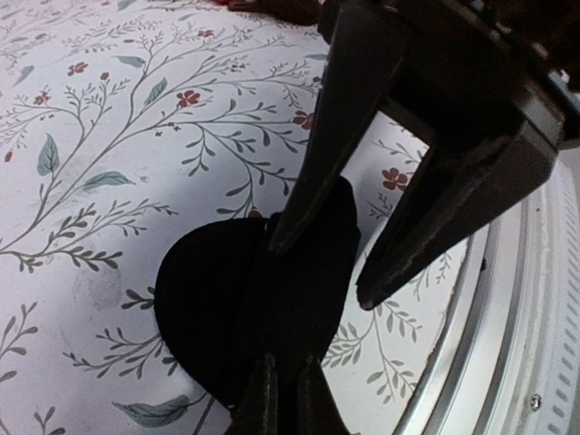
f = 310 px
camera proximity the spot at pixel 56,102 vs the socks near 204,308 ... The socks near 204,308.
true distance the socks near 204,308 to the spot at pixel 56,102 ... 0.160 metres.
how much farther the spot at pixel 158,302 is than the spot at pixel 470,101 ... 0.029 metres.
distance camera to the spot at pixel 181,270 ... 0.115 metres.
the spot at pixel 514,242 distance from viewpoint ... 0.169 metres.
